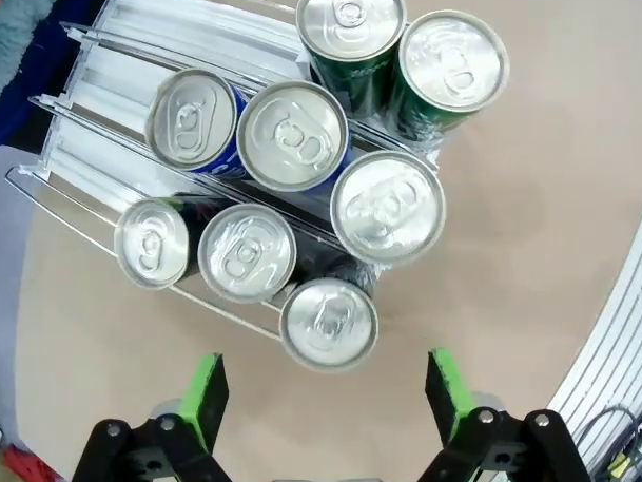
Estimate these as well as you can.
Of the two, the spot at pixel (x=210, y=259) and the spot at pixel (x=205, y=37), the farther is the spot at pixel (x=205, y=37).
From the viewpoint of this photo, the spot at pixel (x=308, y=22) is 16.0 centimeters away.
Straight-line distance, the spot at pixel (x=135, y=334) to the spot at pixel (x=210, y=259): 22.1 centimeters.
Measured in 3D, the distance from the spot at pixel (x=344, y=364) to the spot at pixel (x=205, y=37) is 29.7 centimeters.
The spot at pixel (x=135, y=334) sits 35.1 centimeters from the camera.
